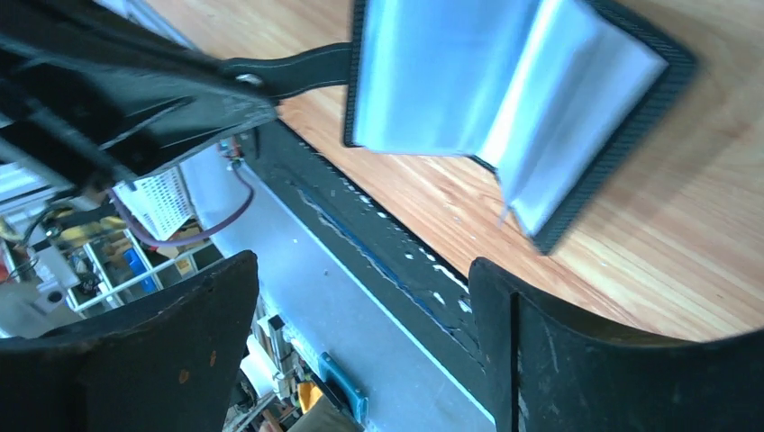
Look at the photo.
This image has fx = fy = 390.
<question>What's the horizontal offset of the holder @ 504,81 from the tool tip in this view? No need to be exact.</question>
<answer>Right: 0.07 meters</answer>
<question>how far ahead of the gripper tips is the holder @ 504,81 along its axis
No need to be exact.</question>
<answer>0.09 meters</answer>
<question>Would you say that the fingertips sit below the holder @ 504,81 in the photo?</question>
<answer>Yes</answer>
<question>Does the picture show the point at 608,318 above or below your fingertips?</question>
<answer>Below</answer>
